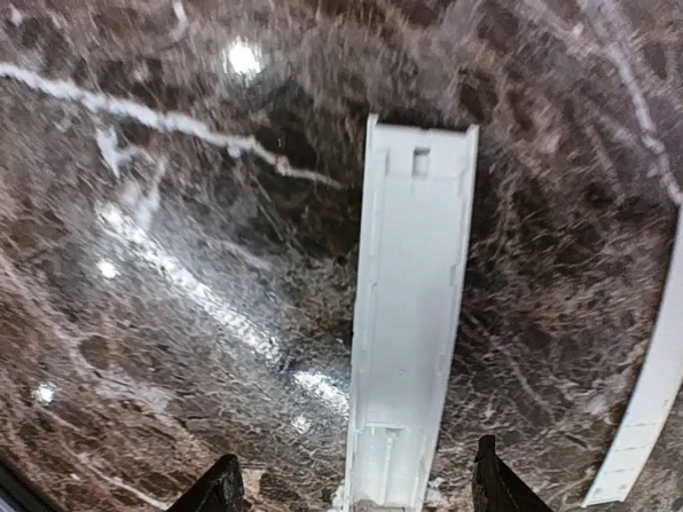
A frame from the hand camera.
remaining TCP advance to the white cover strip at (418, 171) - 4 centimetres
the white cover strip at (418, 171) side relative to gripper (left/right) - Right
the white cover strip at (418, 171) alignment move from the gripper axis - 2 centimetres right and 7 centimetres up
